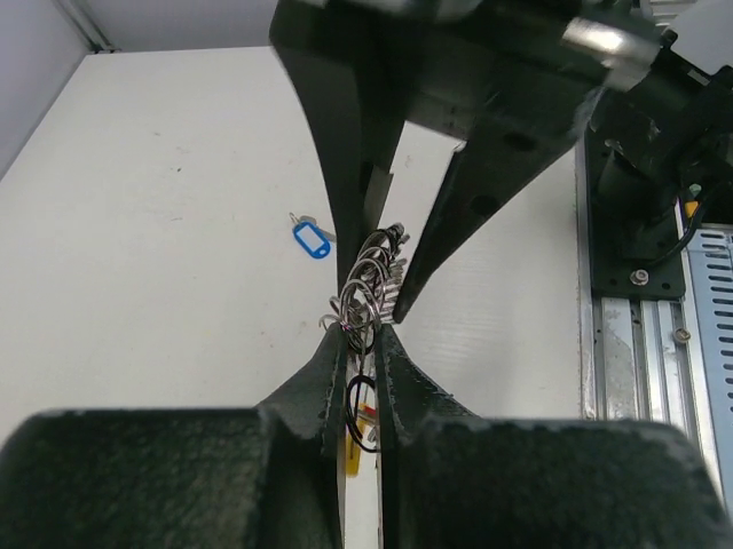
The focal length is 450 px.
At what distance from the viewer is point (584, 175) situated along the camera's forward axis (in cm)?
43.3

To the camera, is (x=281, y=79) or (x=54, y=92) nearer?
(x=281, y=79)

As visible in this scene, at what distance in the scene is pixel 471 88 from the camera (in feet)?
0.36

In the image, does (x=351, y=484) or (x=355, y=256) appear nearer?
(x=351, y=484)

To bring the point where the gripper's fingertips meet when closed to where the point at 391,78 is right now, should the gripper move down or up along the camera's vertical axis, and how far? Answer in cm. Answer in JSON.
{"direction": "up", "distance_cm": 7.4}

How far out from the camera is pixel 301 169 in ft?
1.64

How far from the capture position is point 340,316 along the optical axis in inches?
5.98

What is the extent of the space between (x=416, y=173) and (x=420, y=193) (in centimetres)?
2.7

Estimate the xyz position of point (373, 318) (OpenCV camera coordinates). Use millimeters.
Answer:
(2, 13, 151)

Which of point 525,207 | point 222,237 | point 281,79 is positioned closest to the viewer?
point 525,207

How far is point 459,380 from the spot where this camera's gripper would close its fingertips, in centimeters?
23.7

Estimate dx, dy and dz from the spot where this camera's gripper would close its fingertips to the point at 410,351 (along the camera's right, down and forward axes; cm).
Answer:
(3.7, 4.4, 23.3)

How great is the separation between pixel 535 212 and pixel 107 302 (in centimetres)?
44.0

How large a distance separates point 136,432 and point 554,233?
425 millimetres

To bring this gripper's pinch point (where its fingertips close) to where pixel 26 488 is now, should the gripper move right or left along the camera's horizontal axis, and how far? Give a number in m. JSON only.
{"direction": "left", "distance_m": 0.024}

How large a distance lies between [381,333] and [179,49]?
2.506 ft

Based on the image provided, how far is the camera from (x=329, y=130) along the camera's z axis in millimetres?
128

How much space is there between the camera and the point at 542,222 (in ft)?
1.37

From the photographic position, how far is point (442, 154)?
1.553 feet

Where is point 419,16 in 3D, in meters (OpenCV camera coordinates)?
(0.011, -0.056, 0.095)

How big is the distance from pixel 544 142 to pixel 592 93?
14mm

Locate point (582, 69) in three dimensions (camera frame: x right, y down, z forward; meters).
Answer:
(0.043, -0.042, 0.089)

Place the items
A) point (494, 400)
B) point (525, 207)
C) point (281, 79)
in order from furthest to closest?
point (281, 79), point (525, 207), point (494, 400)

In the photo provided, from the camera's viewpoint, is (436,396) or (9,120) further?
(9,120)

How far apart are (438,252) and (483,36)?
74mm

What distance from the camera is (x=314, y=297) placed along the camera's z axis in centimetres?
42.2

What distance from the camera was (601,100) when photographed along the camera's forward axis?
324 millimetres
